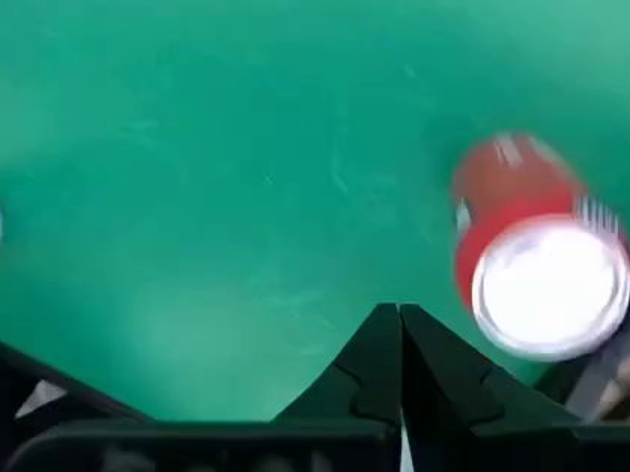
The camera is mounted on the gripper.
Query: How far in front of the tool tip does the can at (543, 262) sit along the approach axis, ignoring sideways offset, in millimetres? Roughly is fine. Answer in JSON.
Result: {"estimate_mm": 53}
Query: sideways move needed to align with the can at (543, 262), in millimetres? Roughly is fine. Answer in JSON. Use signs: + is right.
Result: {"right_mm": 52}
